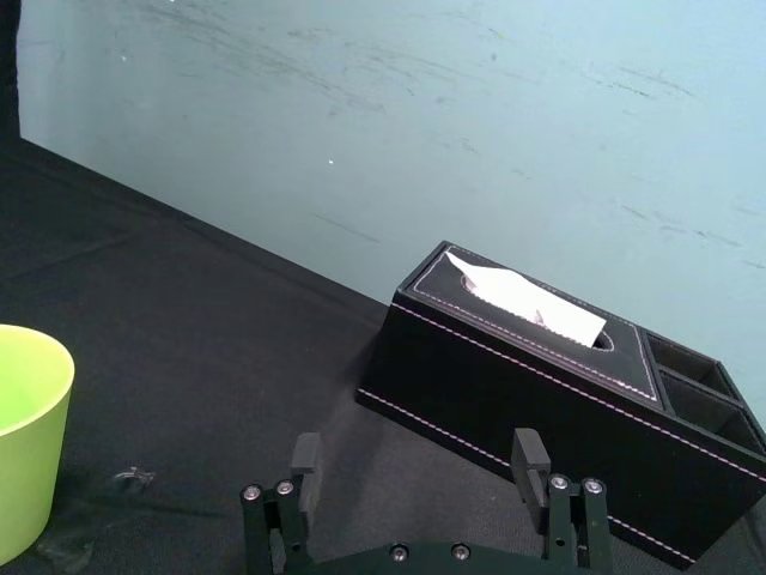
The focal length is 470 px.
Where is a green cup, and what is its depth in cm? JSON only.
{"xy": [36, 364], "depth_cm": 19.0}
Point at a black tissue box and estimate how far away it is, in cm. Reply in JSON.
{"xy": [637, 412], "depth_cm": 27.2}
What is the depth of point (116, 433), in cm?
25.6
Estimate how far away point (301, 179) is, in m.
0.745
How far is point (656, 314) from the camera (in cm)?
64.3
